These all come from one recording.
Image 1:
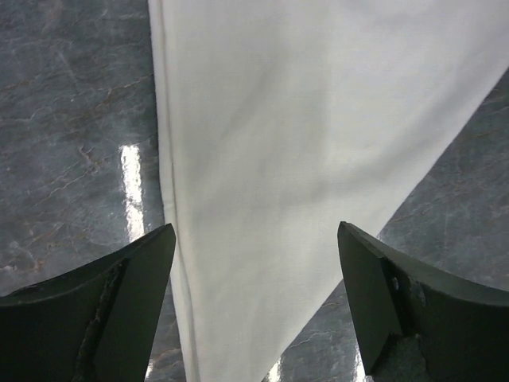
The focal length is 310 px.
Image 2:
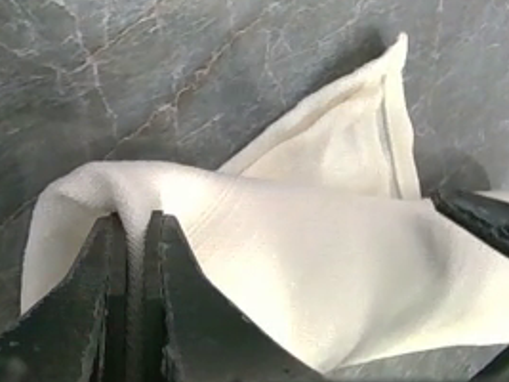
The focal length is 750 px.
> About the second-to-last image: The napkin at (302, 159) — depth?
273 millimeters, roughly.
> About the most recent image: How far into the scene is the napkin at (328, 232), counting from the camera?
Depth: 193 millimeters.
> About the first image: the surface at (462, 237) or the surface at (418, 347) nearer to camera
Going with the surface at (418, 347).
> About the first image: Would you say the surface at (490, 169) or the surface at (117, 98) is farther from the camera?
The surface at (490, 169) is deeper.
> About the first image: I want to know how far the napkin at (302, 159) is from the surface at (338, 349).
My estimate is 207 millimeters.
